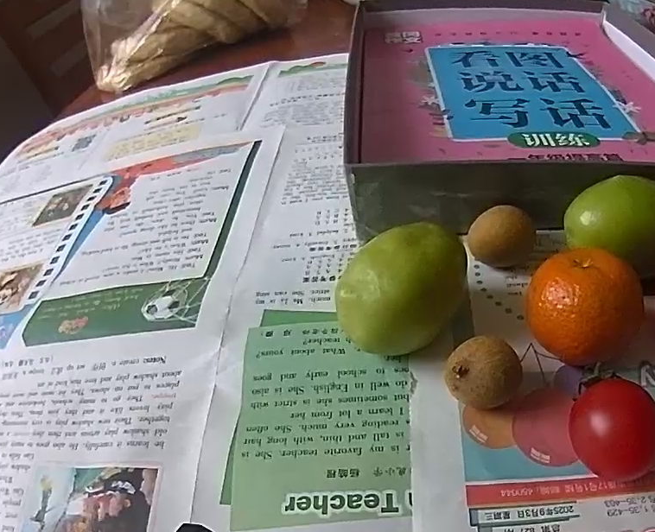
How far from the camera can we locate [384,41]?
16.38 inches

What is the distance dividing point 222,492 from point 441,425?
0.07 m

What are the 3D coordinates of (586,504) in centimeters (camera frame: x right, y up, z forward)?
(7.4, -6.9, 13.0)

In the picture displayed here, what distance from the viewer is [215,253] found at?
0.25m

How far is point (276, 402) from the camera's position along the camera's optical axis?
0.18 meters

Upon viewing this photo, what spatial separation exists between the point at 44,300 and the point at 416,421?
0.673 ft

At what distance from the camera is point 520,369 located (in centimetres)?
15.5

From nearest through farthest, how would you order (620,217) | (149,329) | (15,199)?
1. (620,217)
2. (149,329)
3. (15,199)

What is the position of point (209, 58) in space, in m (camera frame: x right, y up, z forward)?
(-0.124, 0.208, 0.499)

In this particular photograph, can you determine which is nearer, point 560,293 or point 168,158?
point 560,293

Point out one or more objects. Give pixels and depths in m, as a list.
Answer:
- shallow box (569, 186): 0.203 m

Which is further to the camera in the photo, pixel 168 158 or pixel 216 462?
pixel 168 158

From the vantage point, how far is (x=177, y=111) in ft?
1.33

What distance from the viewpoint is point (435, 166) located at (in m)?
0.20

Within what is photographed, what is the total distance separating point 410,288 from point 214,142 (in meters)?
0.22

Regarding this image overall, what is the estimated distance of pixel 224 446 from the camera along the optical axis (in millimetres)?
171

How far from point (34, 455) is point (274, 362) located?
0.11m

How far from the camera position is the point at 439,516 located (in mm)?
139
